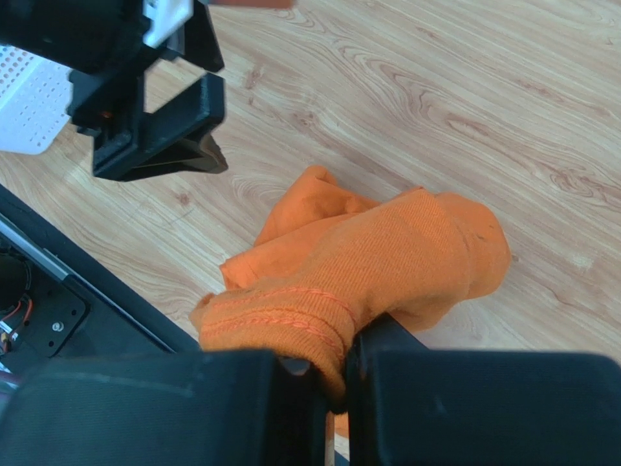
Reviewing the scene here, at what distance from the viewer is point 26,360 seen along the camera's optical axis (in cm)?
48.4

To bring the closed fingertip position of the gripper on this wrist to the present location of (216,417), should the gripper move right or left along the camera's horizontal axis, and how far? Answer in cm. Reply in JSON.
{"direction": "left", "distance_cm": 1.9}

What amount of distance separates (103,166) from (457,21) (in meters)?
0.44

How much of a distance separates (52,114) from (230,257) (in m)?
0.28

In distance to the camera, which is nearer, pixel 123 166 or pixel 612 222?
pixel 123 166

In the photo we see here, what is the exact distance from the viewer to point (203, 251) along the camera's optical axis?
1.575 feet

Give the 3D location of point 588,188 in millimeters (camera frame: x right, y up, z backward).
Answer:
(293, 47, -413)

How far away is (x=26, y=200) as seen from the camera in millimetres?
540

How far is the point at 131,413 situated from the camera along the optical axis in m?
0.03

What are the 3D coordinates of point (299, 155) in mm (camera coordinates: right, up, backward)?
(-11, 90, -483)

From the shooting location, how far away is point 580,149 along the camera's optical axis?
1.388 ft

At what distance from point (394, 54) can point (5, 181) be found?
509 mm

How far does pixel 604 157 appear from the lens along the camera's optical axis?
1.366 ft

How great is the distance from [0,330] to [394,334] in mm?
557

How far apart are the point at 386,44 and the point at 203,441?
1.741 ft

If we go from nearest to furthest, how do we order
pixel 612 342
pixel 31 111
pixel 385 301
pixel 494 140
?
1. pixel 385 301
2. pixel 612 342
3. pixel 494 140
4. pixel 31 111

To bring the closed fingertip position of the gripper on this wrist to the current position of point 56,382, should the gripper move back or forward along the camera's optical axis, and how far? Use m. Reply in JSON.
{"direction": "back", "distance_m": 0.114}

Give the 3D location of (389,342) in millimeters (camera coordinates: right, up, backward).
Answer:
(16, -22, -84)

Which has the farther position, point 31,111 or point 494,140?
point 31,111

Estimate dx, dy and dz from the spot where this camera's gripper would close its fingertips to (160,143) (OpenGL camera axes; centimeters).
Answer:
(-8.4, 6.0, -5.9)

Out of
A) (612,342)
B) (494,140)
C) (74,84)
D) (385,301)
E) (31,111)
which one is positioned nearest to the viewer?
(385,301)

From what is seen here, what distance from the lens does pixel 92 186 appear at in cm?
52.6

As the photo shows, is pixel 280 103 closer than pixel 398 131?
No

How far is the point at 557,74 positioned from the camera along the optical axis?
0.45 metres

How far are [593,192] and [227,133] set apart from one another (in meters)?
0.41

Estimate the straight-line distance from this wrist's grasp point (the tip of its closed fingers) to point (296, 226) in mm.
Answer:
278

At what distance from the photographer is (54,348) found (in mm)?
478
